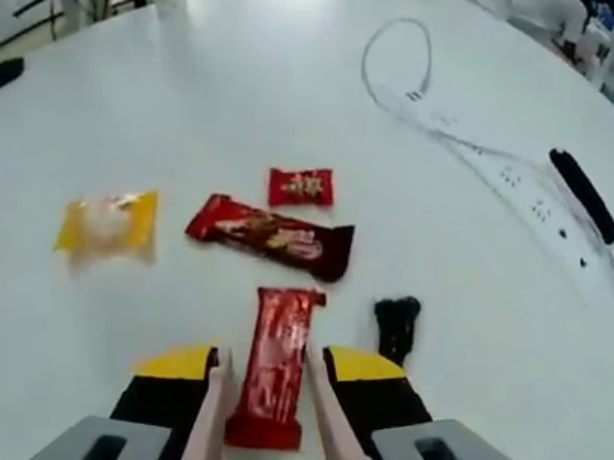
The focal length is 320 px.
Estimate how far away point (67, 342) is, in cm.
14.9
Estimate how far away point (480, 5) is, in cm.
114.7
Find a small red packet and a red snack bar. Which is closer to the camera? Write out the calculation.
Small red packet: pixel (301, 186), depth ~ 20.8 cm
Red snack bar: pixel (263, 422), depth ~ 12.2 cm
Compare the depths: 12.2 < 20.8
Answer: red snack bar
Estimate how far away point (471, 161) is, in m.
0.236
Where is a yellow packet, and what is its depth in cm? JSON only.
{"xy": [109, 226], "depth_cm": 18.4}
